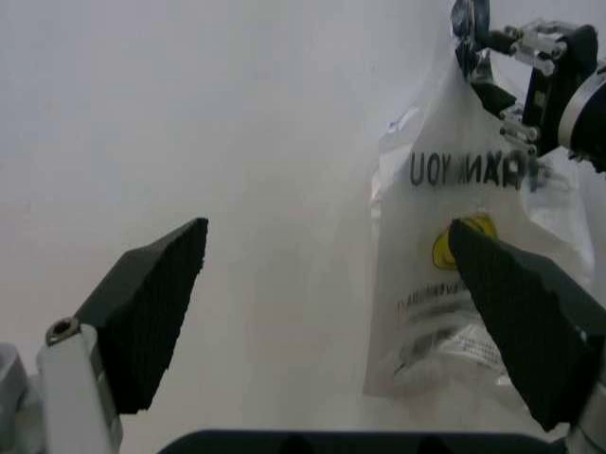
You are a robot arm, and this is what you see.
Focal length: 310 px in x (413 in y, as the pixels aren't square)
i need the depth for the spot at <281, 288>
A. 34 inches
B. 18 inches
Answer: B
Give the depth of the spot at <255, 183> relative to the camera.
A. 29 inches
B. 17 inches
Answer: B
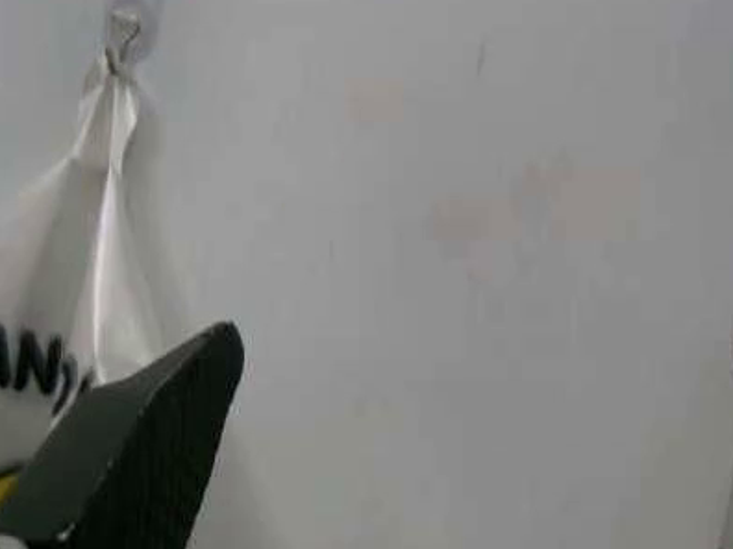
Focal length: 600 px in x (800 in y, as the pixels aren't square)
i need the depth for the spot at <459, 505>
A. 17 inches
B. 8 inches
Answer: A
Give the depth of the spot at <435, 498> relative to the camera.
A. 32 inches
B. 17 inches
Answer: B
